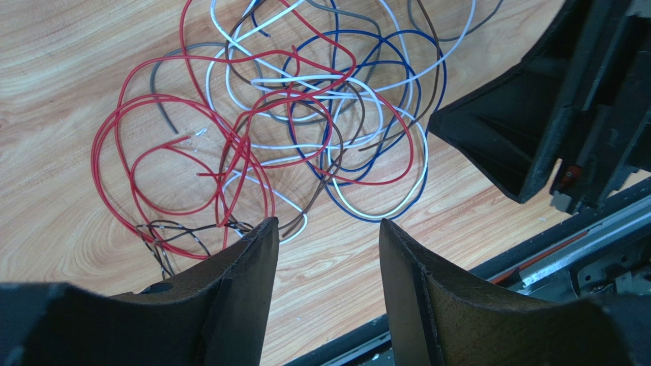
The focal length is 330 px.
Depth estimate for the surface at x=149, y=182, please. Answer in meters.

Approximately 0.23 m.

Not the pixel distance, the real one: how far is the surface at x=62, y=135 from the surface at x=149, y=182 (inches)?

The distance is about 2 in.

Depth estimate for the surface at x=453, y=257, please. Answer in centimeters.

It's roughly 29 cm from the lens.

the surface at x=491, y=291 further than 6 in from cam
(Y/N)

N

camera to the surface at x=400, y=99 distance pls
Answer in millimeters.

The surface at x=400, y=99 sits about 242 mm away.

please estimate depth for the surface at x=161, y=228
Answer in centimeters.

It's about 24 cm away.

